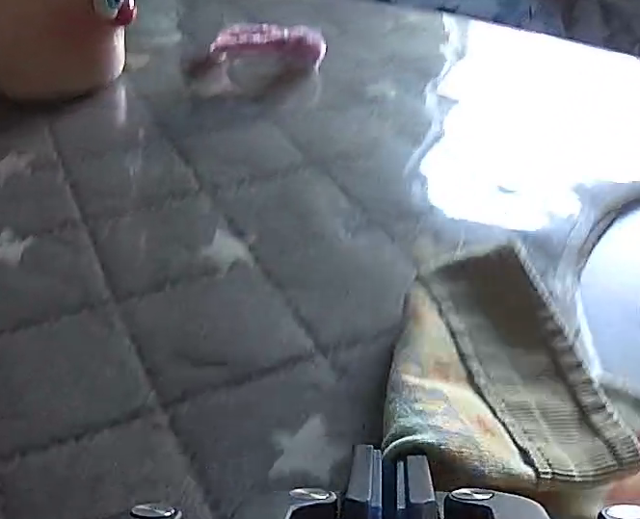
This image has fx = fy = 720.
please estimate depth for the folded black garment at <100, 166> I can't find the folded black garment in this picture.
